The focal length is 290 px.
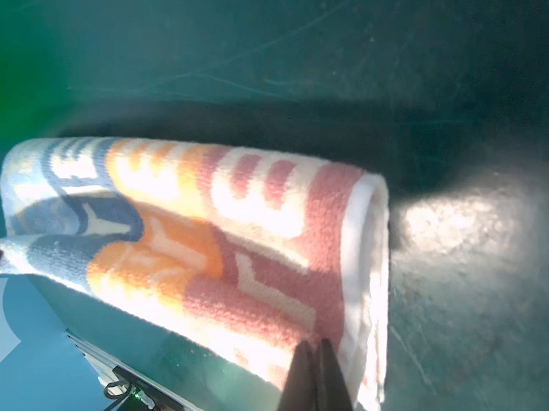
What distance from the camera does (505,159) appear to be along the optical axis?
7.5 centimetres

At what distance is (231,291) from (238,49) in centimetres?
8.5

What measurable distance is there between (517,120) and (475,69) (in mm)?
17

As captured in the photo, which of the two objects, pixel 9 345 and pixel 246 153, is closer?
pixel 246 153

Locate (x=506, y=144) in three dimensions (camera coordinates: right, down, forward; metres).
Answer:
(0.065, -0.016, 0.073)

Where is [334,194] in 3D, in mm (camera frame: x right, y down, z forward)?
(18, -3, 83)

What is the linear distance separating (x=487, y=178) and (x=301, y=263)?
0.064 meters

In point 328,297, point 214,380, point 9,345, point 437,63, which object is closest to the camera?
point 437,63

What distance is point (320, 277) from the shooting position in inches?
3.73

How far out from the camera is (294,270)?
0.101m

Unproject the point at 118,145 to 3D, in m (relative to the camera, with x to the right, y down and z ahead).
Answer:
(-0.074, -0.027, 0.147)

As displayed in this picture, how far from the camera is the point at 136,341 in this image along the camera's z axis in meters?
0.410

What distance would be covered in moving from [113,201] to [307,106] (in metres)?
0.116

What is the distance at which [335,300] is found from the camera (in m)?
0.094

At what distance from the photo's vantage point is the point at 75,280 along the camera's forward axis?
0.160 meters

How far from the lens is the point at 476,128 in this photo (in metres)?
0.075

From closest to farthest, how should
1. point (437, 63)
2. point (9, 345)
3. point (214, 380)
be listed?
point (437, 63) → point (214, 380) → point (9, 345)

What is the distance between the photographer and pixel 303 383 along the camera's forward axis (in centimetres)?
7.4

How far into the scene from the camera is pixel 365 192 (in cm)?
8.0

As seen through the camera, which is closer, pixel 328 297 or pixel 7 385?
pixel 328 297

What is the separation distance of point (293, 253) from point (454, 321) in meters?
0.075

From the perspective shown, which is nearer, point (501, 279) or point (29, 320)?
point (501, 279)

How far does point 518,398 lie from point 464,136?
0.113m
